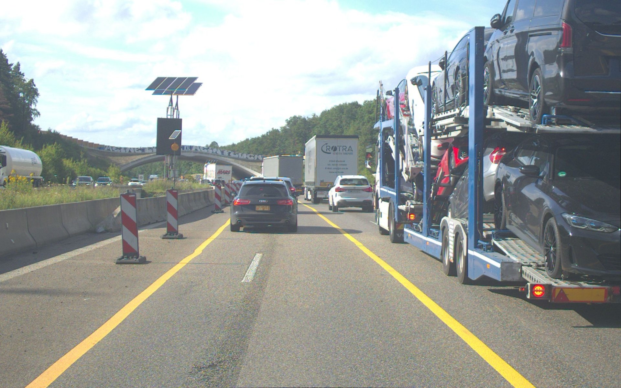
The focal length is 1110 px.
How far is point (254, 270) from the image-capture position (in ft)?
59.3

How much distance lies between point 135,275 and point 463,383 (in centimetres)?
949

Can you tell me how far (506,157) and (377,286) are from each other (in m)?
2.62

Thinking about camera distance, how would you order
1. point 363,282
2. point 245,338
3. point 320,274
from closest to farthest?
point 245,338 < point 363,282 < point 320,274

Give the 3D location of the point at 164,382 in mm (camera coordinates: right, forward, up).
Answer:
(-1059, 8144, -1403)

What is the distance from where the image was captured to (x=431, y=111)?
23628 millimetres

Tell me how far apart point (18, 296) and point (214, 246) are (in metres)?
10.3

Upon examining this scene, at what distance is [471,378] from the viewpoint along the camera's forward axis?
335 inches

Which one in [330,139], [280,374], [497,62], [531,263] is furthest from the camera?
[330,139]

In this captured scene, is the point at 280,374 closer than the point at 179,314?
Yes

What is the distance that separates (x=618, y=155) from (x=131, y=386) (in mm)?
7015

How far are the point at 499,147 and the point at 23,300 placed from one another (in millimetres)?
7364

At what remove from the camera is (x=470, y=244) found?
1586cm

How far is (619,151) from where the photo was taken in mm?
12346

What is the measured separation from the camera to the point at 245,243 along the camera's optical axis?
25.3 meters

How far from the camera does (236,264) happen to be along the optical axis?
19241mm

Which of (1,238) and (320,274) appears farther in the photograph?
(1,238)

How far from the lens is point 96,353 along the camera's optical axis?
961cm

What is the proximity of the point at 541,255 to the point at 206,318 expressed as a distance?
4.23 m

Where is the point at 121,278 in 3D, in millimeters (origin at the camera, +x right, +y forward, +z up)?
(-2759, 16311, -1296)

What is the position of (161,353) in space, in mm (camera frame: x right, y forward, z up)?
(-1265, 9565, -1403)

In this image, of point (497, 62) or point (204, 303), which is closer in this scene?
point (204, 303)

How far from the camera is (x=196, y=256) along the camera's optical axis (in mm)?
20696
